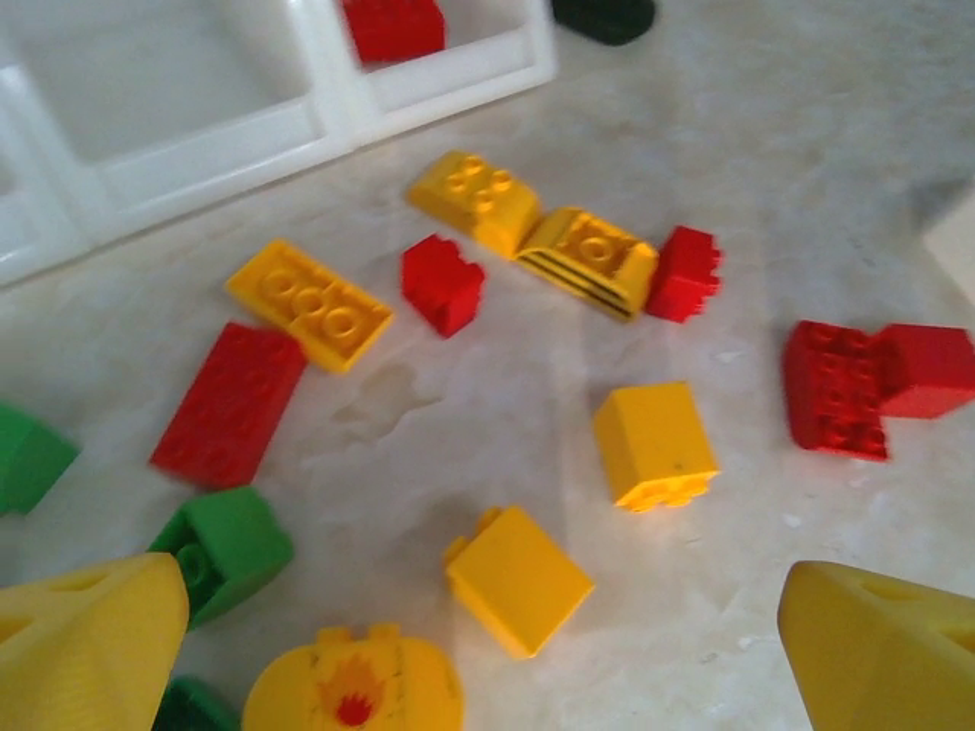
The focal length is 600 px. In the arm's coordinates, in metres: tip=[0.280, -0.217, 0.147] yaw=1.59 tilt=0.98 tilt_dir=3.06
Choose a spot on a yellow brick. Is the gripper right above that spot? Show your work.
Yellow brick: pixel (518, 577)
Where the gripper would land: (431, 648)
Error right in the image ≈ 0.027 m
Error up in the image ≈ 0.021 m
Image right, in the arm's axes = (cos(yaw), sin(yaw)) = (cos(1.59), sin(1.59)) = (-0.019, 1.000)
Image up, in the arm's axes = (-sin(yaw), cos(yaw)) = (-1.000, -0.019)
Move = error right · image right + error up · image up = 0.027 · (-0.019, 1.000) + 0.021 · (-1.000, -0.019) = (-0.022, 0.027) m
Goal = tip + move = (0.280, -0.217) + (-0.022, 0.027) = (0.258, -0.190) m
Distance to move = √((-0.022)² + 0.027²) = 0.035 m
Lined up (within 0.02 m)? 0.035 ≥ 0.02, so no
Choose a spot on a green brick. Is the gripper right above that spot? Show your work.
Green brick: pixel (229, 542)
Where the gripper would land: (431, 648)
Error right in the image ≈ -0.066 m
Error up in the image ≈ 0.029 m
Image right, in the arm's axes = (cos(yaw), sin(yaw)) = (cos(1.59), sin(1.59)) = (-0.019, 1.000)
Image up, in the arm's axes = (-sin(yaw), cos(yaw)) = (-1.000, -0.019)
Move = error right · image right + error up · image up = -0.066 · (-0.019, 1.000) + 0.029 · (-1.000, -0.019) = (-0.028, -0.067) m
Goal = tip + move = (0.280, -0.217) + (-0.028, -0.067) = (0.252, -0.284) m
Distance to move = √((-0.028)² + (-0.067)²) = 0.073 m
Lined up (within 0.02 m)? 0.073 ≥ 0.02, so no
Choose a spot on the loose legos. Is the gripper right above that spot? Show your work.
Loose legos: pixel (310, 302)
Where the gripper would land: (431, 648)
Error right in the image ≈ -0.055 m
Error up in the image ≈ 0.132 m
Image right, in the arm's axes = (cos(yaw), sin(yaw)) = (cos(1.59), sin(1.59)) = (-0.019, 1.000)
Image up, in the arm's axes = (-sin(yaw), cos(yaw)) = (-1.000, -0.019)
Move = error right · image right + error up · image up = -0.055 · (-0.019, 1.000) + 0.132 · (-1.000, -0.019) = (-0.131, -0.058) m
Goal = tip + move = (0.280, -0.217) + (-0.131, -0.058) = (0.149, -0.275) m
Distance to move = √((-0.131)² + (-0.058)²) = 0.143 m
Lined up (within 0.02 m)? 0.143 ≥ 0.02, so no
